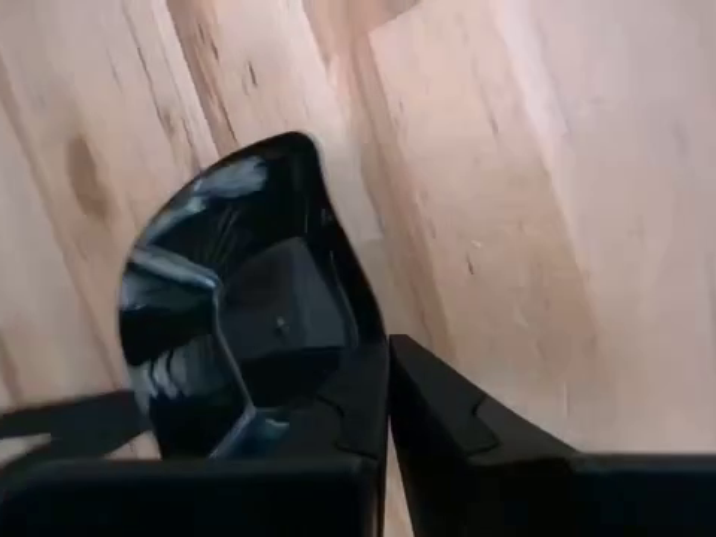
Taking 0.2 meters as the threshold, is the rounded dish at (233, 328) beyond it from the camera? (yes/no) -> no
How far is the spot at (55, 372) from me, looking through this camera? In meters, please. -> 0.213 meters
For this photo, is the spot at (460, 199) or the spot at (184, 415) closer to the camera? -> the spot at (460, 199)
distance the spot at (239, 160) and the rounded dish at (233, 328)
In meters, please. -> 0.050 meters
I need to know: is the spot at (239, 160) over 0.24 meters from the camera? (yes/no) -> no
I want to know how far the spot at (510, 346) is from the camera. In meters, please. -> 0.123 meters
